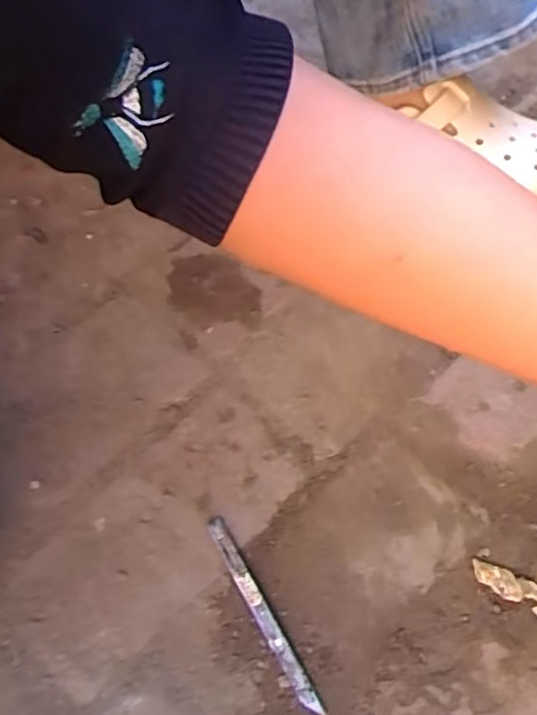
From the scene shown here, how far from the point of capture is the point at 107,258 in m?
0.563

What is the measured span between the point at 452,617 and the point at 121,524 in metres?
0.243

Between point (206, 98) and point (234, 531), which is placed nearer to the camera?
point (206, 98)

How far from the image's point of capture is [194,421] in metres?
0.491

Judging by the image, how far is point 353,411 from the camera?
0.485 m

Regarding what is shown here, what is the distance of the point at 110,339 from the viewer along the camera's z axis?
526 millimetres

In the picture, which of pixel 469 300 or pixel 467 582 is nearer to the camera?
pixel 469 300

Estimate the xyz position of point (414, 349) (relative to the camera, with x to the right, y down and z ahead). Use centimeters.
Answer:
(12.1, -0.7, 50.4)

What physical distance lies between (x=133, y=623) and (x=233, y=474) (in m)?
0.123

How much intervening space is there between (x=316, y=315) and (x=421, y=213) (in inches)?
12.76

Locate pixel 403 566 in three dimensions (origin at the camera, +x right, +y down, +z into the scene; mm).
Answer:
(95, 147, 428)

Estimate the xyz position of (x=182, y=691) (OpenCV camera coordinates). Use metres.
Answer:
(-0.056, 0.220, 0.406)

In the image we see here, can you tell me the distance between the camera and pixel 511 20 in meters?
0.428

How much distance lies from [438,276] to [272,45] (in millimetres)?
105

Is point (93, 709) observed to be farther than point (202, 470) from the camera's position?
No

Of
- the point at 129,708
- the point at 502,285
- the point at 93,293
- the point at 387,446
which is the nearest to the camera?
the point at 502,285

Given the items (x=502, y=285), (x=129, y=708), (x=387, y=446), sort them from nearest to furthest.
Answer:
(x=502, y=285)
(x=129, y=708)
(x=387, y=446)

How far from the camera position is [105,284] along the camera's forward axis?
549 mm

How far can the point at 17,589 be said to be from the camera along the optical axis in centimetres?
45.0

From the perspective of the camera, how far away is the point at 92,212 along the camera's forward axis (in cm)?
59.2

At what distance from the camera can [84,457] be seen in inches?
19.01

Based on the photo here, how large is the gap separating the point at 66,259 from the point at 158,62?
1.331 ft

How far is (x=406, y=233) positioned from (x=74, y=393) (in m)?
0.379
